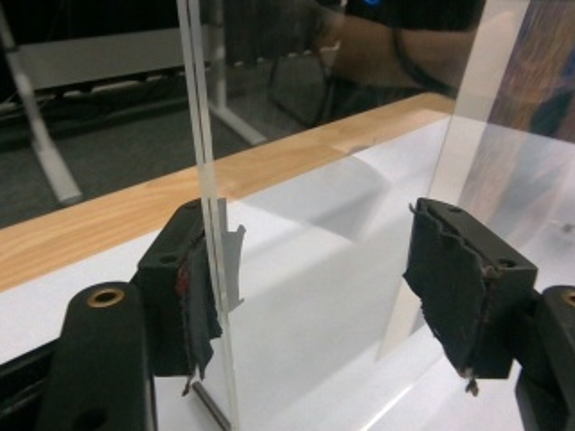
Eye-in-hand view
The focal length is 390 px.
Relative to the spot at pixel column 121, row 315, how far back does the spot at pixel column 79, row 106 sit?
approximately 169 centimeters
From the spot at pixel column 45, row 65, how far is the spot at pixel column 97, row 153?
approximately 35 centimeters
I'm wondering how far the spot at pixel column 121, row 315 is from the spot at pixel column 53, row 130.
approximately 188 centimeters
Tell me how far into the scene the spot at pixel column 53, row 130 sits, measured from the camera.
approximately 163 centimeters
